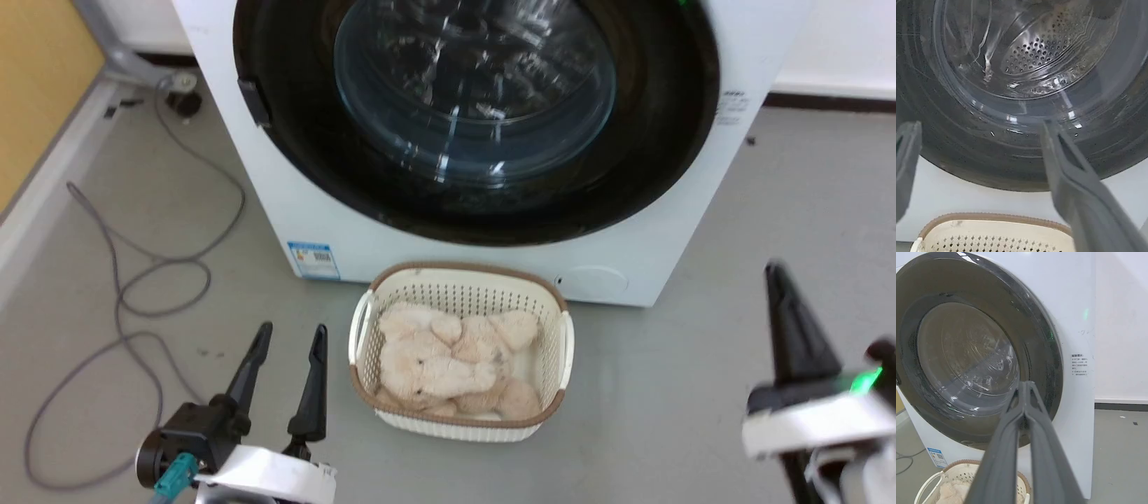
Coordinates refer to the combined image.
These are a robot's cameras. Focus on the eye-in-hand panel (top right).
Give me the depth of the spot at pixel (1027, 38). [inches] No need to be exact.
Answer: ~19 in
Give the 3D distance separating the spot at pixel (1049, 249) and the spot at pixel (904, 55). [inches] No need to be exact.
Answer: ~17 in
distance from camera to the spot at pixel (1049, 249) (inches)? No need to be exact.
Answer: ~23 in
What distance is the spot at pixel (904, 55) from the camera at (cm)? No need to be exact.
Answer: ~39 cm
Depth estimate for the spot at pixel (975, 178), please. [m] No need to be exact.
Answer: ~0.49 m
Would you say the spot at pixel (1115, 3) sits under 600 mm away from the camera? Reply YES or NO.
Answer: YES
